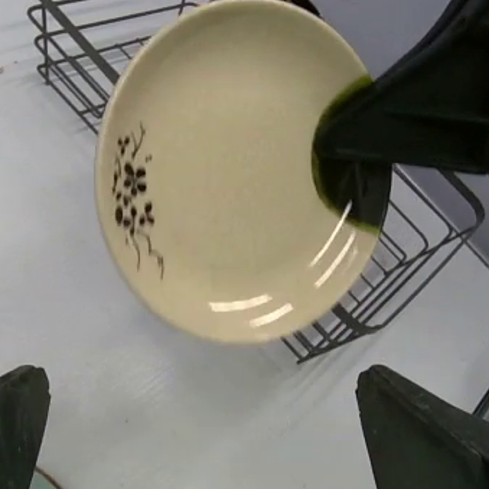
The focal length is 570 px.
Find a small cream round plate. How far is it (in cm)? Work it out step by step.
Position in the image: (218, 228)
Edges: (224, 0), (242, 342)
Apparent span = √((242 − 224)² + (342 − 0)²) = 342 px
Actual span ≈ 14.9 cm
Depth = focal length × actual span / apparent span = 570 × 14.9 / 342 = 24.8 cm
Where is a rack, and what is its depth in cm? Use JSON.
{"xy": [81, 77], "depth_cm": 56.8}
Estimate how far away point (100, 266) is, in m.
0.47
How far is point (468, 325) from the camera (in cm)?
63.4
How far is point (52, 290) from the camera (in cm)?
44.0
